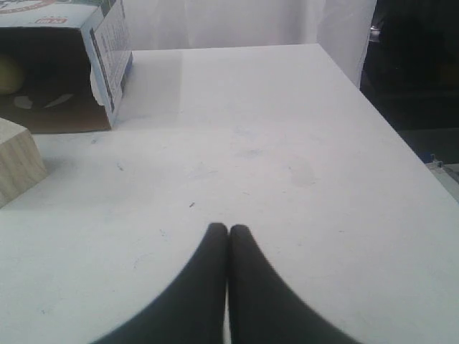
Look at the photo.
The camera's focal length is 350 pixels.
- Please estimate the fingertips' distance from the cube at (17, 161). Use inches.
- about 12.9 in
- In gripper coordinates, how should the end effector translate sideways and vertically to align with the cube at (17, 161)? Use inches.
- 8.4 in to the left and 2.3 in down
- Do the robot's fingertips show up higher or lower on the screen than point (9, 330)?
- higher
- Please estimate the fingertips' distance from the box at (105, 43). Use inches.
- about 16.8 in
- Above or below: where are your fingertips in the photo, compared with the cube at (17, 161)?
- below
